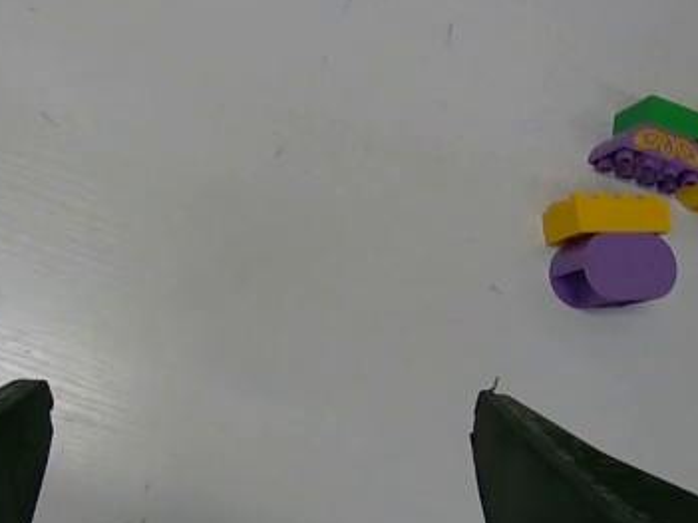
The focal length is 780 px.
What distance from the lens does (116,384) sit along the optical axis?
35.5cm

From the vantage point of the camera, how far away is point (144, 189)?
38.0cm

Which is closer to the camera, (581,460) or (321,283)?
(581,460)

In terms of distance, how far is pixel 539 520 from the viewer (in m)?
0.11

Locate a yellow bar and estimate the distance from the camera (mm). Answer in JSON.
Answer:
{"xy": [605, 215], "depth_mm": 444}

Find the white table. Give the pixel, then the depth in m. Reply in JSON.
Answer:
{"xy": [150, 132], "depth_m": 0.388}

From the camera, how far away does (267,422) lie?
378 millimetres

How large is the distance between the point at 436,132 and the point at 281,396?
0.575ft

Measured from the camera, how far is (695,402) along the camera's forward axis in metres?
0.48

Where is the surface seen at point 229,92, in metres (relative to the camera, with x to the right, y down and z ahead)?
(-0.063, -0.087, 0.409)

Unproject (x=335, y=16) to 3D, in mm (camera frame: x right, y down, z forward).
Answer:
(-9, -135, 443)

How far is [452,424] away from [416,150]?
0.498ft

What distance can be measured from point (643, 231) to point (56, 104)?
32.1cm

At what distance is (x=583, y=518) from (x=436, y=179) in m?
0.36

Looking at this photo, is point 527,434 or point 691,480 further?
point 691,480

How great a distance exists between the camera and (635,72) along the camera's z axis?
51.7 cm

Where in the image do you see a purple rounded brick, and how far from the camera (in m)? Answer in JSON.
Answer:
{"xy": [613, 271], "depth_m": 0.438}

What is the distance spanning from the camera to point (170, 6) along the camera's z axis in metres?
0.41

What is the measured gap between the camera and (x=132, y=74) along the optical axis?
0.39 metres

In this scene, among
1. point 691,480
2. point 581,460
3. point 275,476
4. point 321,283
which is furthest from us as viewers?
point 691,480
